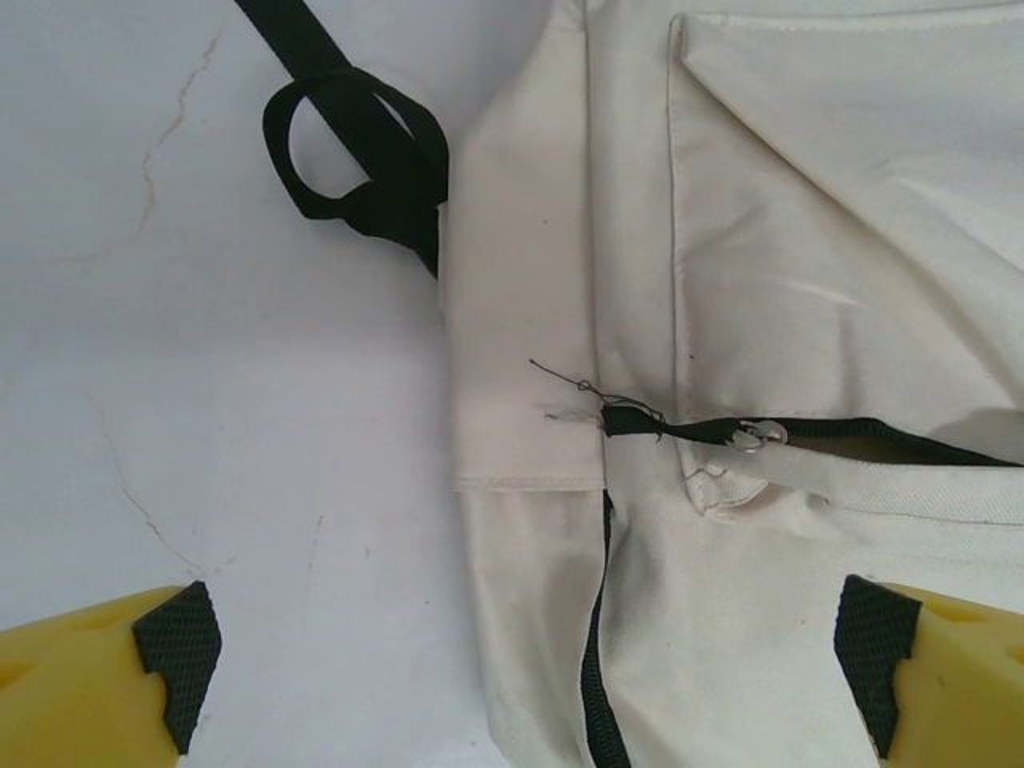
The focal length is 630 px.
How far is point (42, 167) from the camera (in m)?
0.27
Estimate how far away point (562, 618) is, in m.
0.22
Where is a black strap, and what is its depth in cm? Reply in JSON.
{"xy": [404, 152], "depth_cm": 26.2}
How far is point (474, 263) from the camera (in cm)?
22.5
